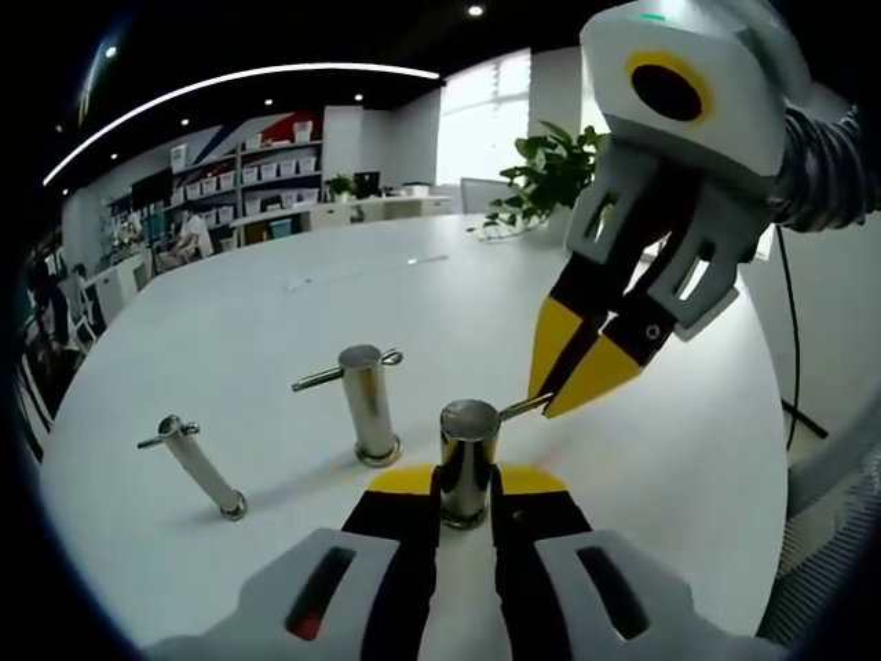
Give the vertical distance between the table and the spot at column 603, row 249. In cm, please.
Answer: 11.5 centimeters
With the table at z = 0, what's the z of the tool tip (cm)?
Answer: 2.6 centimeters
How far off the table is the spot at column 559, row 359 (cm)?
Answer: 6.8 centimeters
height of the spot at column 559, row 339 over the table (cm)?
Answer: 7.6 centimeters
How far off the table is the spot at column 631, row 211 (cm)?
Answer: 13.3 centimeters
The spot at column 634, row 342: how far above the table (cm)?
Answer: 8.6 centimeters
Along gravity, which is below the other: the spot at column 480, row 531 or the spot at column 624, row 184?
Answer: the spot at column 480, row 531
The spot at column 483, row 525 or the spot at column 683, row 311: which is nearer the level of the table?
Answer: the spot at column 483, row 525
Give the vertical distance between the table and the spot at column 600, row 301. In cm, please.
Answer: 9.4 centimeters
